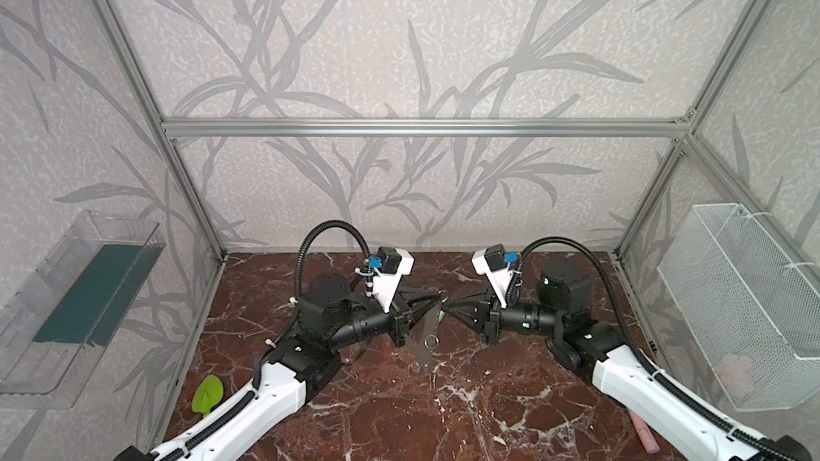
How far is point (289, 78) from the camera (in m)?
0.90
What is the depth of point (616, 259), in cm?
126.1
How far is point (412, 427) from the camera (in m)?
0.90
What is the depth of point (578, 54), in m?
0.87
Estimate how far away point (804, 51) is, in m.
0.72
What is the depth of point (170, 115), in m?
0.95
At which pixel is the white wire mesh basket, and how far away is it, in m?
(755, 342), 0.796 m
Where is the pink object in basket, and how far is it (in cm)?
(735, 381), 74.6 cm
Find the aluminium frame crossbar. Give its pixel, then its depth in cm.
(168, 128), 96.0 cm
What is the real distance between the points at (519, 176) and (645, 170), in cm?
32.1
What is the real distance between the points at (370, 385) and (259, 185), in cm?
59.1
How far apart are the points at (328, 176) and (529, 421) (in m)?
0.76
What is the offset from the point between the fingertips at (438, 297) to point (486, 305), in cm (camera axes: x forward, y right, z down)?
-3.5, 7.3, 1.3
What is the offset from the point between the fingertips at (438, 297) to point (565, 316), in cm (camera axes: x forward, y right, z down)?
-9.6, 17.2, 2.6
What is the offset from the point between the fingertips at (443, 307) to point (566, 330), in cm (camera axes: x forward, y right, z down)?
-10.5, 16.9, 2.9
